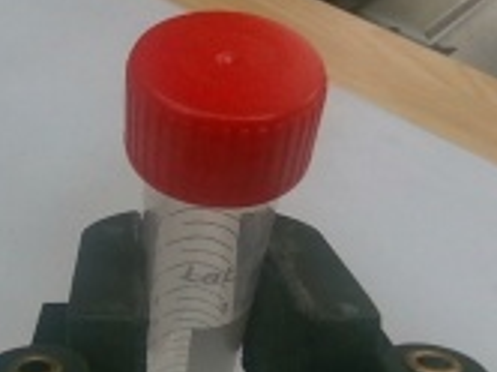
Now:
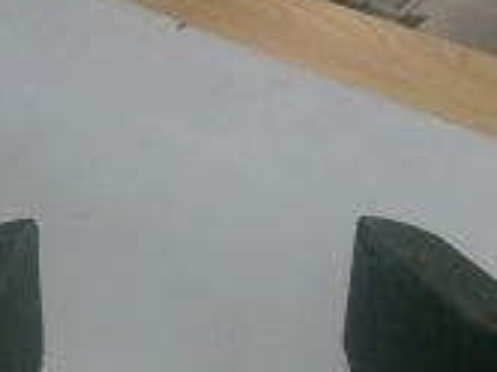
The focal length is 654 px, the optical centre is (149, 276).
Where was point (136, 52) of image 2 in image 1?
hidden
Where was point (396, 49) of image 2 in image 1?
[495, 105]
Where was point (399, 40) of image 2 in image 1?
out of view
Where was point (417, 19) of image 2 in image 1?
[447, 50]
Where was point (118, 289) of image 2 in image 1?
hidden
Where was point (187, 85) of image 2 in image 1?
hidden
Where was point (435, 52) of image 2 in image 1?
out of view
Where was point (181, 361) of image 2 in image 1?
out of view
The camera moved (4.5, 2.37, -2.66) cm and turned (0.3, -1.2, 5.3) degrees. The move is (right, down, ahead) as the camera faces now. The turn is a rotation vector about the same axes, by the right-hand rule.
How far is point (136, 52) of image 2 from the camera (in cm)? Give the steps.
Match in image 1: hidden, so can't triangulate
Estimated depth ≈ 36.3 cm
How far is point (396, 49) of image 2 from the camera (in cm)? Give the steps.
Match in image 1: (495, 105)
Lens distortion: small
With the camera's turn undone = (495, 105) rotated by (-0.3, 1.2, -5.3) degrees = (495, 75)
Disparity in x = 495 - 396 = 99 px
Pixels from centre = 495 - 149 = 346 px
Depth = (focal length · move right - pixels from centre · move ahead) / disparity = (654 · 4.5 - 346 · (-2.66)) / 99 = (2943 - (-920.36)) / 99 = 3863.36 / 99 = 39.0 cm
